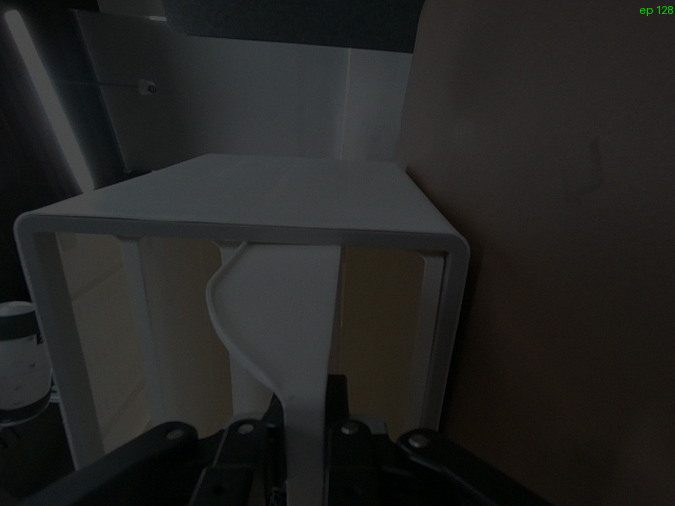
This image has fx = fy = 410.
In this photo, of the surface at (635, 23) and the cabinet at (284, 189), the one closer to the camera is the surface at (635, 23).
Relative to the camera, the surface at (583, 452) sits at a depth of 14.2 cm.
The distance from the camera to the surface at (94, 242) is 32.4 cm.
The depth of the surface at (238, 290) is 20.3 cm.
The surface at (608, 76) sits 14.5 cm from the camera.
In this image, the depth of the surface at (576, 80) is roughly 16.5 cm.
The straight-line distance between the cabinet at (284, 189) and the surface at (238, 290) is 17.4 cm.
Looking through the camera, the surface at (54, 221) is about 26.1 cm away.
